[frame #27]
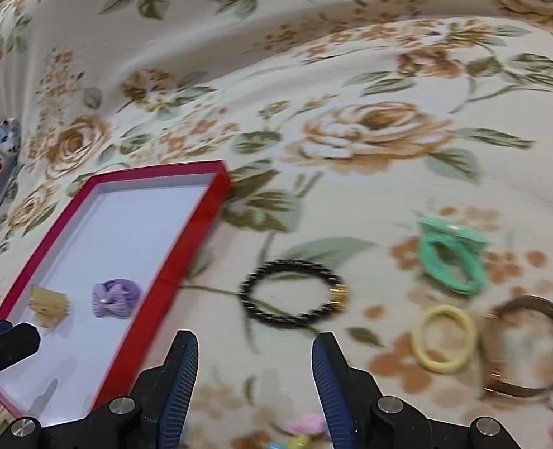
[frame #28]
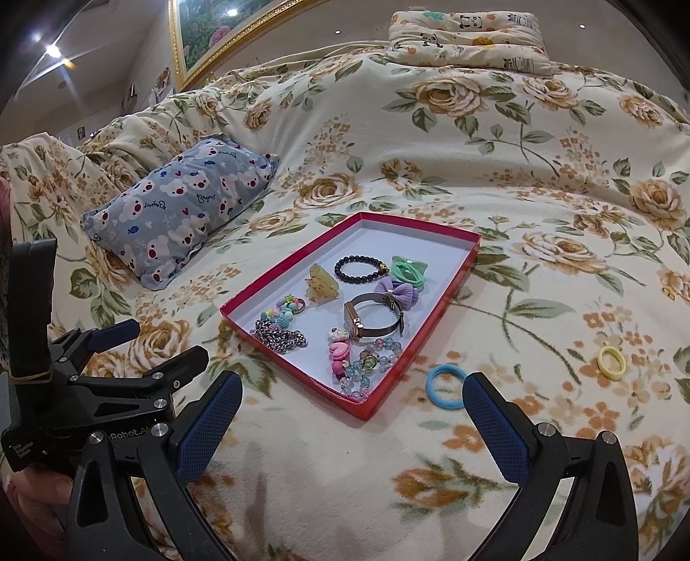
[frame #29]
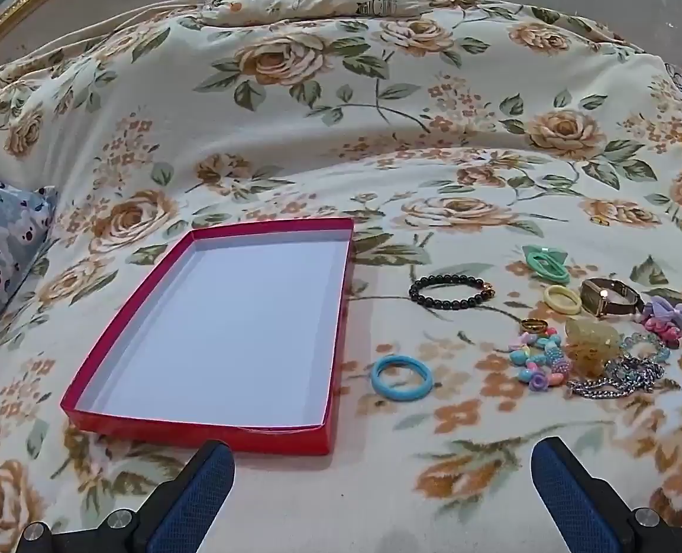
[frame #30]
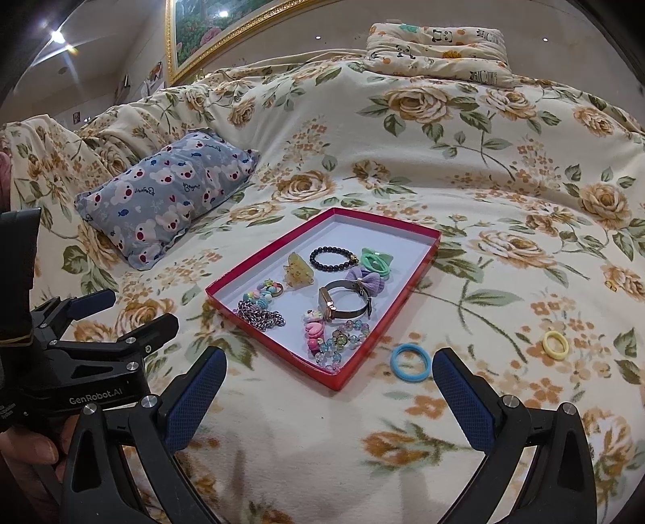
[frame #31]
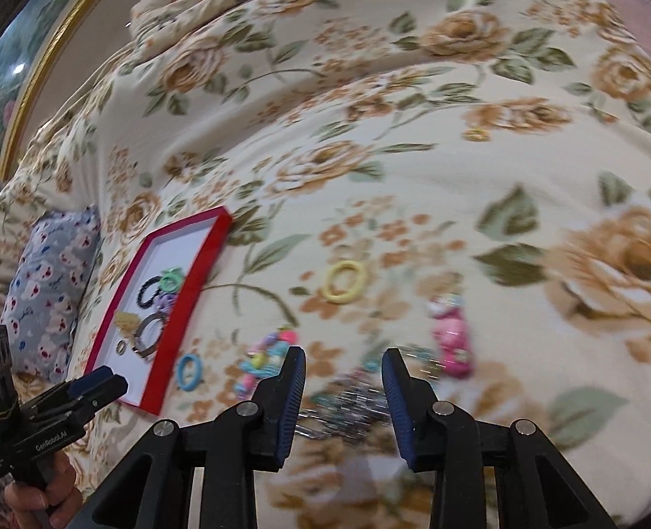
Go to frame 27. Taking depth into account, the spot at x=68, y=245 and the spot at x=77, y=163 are 26.4 centimetres apart.
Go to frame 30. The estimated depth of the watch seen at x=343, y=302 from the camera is 29.0 centimetres.
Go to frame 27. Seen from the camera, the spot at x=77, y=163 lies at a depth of 55.2 centimetres.
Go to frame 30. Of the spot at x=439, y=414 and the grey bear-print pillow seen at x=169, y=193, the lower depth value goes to the spot at x=439, y=414.
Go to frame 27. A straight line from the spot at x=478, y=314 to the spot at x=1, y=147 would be 91.6 centimetres long.
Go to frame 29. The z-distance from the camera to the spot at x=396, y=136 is 64.0 centimetres.
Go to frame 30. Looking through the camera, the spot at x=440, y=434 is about 13.7 centimetres away.
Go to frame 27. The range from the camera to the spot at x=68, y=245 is 35.9 centimetres.
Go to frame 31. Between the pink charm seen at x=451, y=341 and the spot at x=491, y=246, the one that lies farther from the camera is the spot at x=491, y=246.
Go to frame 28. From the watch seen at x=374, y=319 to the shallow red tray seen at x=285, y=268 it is 15.3 centimetres.
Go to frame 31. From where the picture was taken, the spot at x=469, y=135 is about 27.4 centimetres away.
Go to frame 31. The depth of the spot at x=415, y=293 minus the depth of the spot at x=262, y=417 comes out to 11.7 centimetres.
